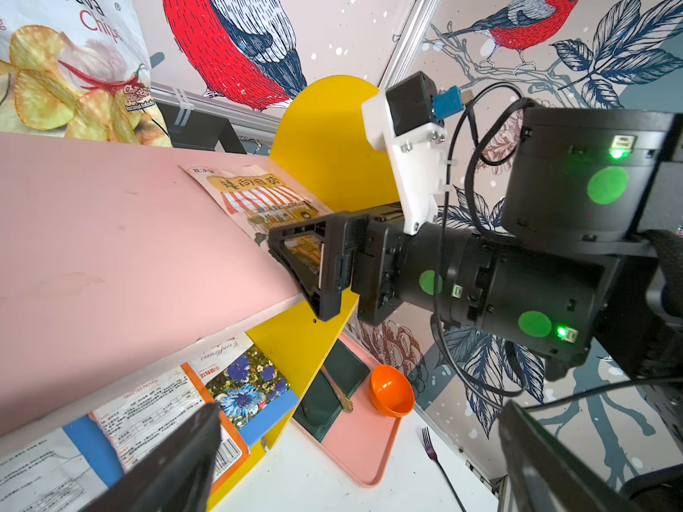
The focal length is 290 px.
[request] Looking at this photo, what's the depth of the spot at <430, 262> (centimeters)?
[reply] ~17.4 centimeters.
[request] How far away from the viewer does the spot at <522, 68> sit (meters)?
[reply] ~0.528 meters.
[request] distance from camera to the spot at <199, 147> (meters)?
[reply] ~0.435 meters.
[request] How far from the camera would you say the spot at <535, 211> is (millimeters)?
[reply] ~127 millimeters.
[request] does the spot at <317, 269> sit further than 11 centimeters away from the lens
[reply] Yes.
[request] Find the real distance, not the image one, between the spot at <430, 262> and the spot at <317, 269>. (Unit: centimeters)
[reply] ~8.0 centimeters.
